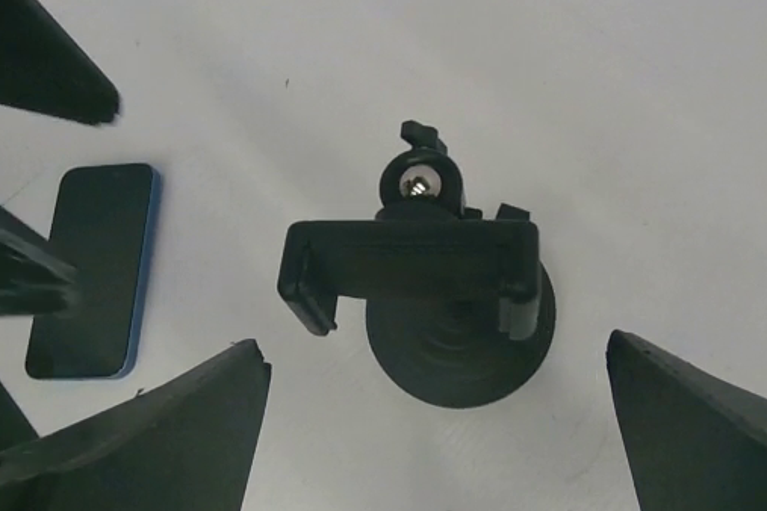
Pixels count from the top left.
Query: Along the gripper's pointing direction, would the phone seen at (102, 230) lie beyond a 8 centimetres advance?
Result: yes
Query: Does the phone seen at (102, 230) appear on the right-hand side relative to the gripper?
Result: no
